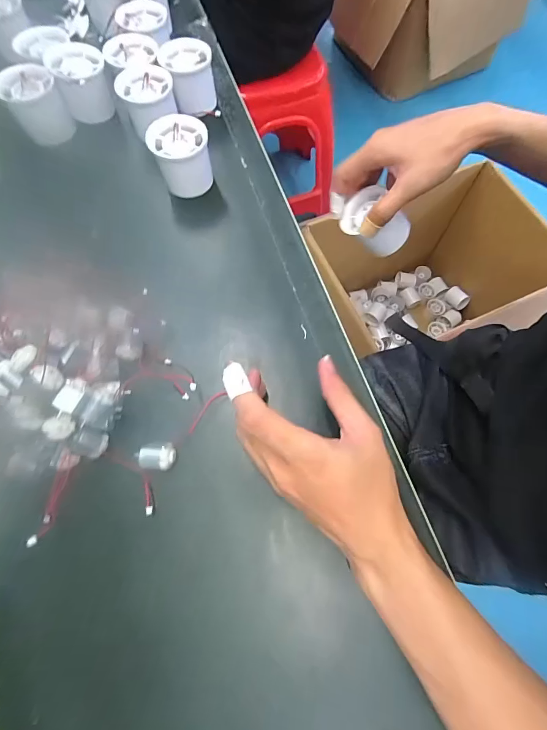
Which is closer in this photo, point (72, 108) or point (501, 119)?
point (501, 119)

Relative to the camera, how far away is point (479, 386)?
1.221 ft

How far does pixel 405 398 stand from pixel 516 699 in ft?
0.909

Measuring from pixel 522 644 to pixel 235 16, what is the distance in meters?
1.599

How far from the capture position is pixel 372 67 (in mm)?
1365

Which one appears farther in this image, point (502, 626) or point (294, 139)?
point (294, 139)

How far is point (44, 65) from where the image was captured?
37.3 centimetres

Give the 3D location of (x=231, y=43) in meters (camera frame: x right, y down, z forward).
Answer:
(-0.088, -0.703, 0.735)

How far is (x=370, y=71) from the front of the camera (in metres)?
1.392

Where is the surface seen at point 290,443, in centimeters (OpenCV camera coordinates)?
(1.1, 4.4, 20.9)

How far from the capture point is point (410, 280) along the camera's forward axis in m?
1.108

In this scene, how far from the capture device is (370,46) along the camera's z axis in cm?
130.4

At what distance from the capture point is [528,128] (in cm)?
27.0

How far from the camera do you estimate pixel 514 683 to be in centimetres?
20.0

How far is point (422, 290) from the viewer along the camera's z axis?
3.599 ft

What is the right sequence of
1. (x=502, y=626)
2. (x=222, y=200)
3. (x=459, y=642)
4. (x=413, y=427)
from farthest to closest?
1. (x=502, y=626)
2. (x=413, y=427)
3. (x=222, y=200)
4. (x=459, y=642)

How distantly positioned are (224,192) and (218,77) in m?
0.182

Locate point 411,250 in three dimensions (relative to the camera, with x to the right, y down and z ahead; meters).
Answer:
(0.445, -0.372, 1.087)

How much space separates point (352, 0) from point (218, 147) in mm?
1335

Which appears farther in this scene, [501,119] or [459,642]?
[501,119]

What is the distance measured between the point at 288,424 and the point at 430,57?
186.9cm

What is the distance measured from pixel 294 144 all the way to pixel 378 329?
0.806 metres

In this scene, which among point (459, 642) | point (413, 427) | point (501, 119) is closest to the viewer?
point (459, 642)
